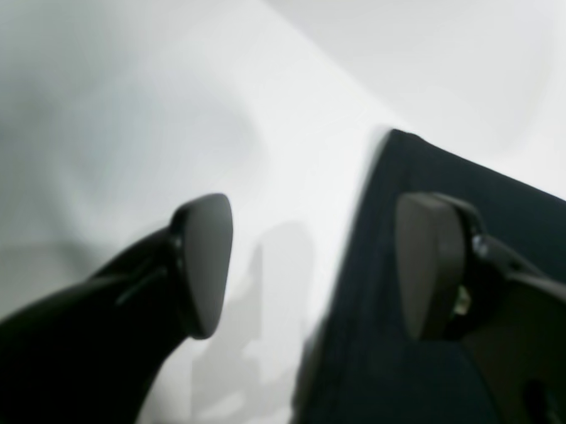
Estimate depth: the surface at (417,80). Answer: ~8.0 in.
I'm wondering how far the surface at (283,150) is from the surface at (269,369). Answer: ~4.7 in.
13 in: is the surface at (151,35) farther than that from the camera? Yes or no? Answer: No.
Depth order question: does the surface at (90,292) come after the surface at (553,93) going away from the camera? Yes or no? Answer: No.
Estimate the distance between the camera and the surface at (130,276). Answer: ~2.9 in.
Is it more than 4 in from the camera to the surface at (269,369)? Yes or no? Answer: Yes.
